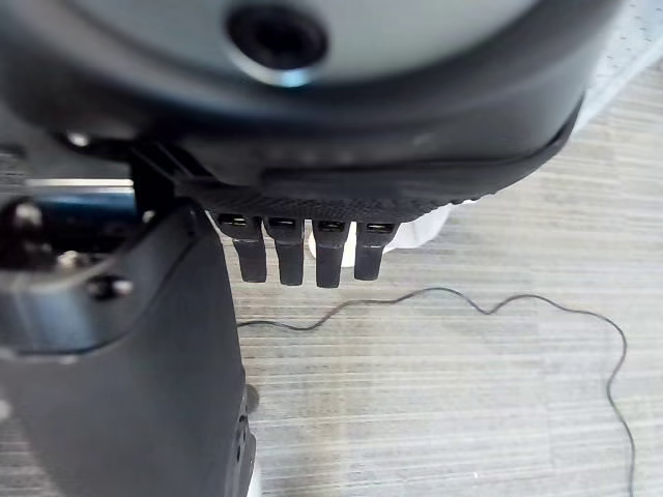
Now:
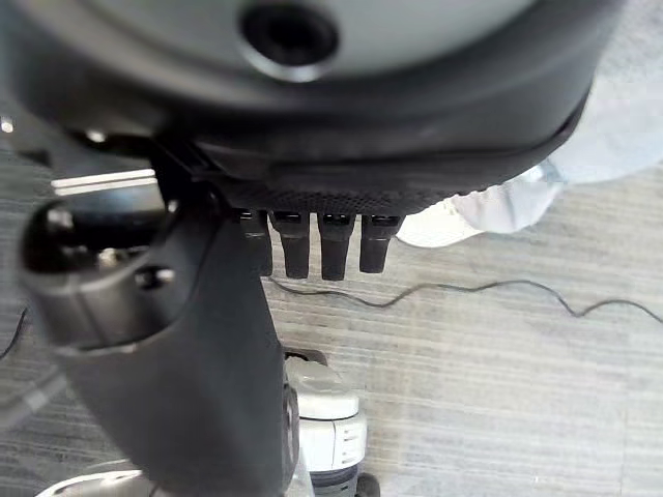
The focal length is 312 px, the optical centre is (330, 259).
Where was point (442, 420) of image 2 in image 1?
[380, 433]
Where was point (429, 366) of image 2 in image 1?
[361, 381]
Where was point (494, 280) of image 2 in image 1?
[412, 290]
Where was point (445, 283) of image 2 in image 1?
[368, 298]
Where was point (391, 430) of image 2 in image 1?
[329, 453]
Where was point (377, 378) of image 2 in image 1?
[312, 402]
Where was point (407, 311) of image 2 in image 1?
[334, 330]
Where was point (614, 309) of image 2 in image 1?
[521, 303]
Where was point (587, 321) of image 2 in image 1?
[499, 317]
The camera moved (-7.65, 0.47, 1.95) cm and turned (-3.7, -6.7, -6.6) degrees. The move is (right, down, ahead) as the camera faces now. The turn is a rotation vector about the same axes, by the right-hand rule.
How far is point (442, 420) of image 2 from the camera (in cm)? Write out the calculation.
In image 1: (380, 433)
Lens distortion: small
Without the rotation = (380, 433) rotated by (3.7, 6.7, 6.6) degrees = (397, 417)
Shift in x = 397 - 442 = -45 px
Pixels from centre = 397 - 330 = 67 px
Depth = (focal length × move right - pixels from centre × move ahead) / shift = (312 × (-7.65) - 67 × 1.95) / (-45) = (-2386.8 - 130.65) / (-45) = -2517.45 / (-45) = 55.9 cm
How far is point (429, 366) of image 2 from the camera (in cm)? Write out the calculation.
In image 1: (361, 381)
Lens distortion: small
Without the rotation = (361, 381) rotated by (3.7, 6.7, 6.6) degrees = (384, 365)
Shift in x = 384 - 429 = -45 px
Pixels from centre = 384 - 330 = 54 px
Depth = (focal length × move right - pixels from centre × move ahead) / shift = (312 × (-7.65) - 54 × 1.95) / (-45) = (-2386.8 - 105.3) / (-45) = -2492.1 / (-45) = 55.4 cm
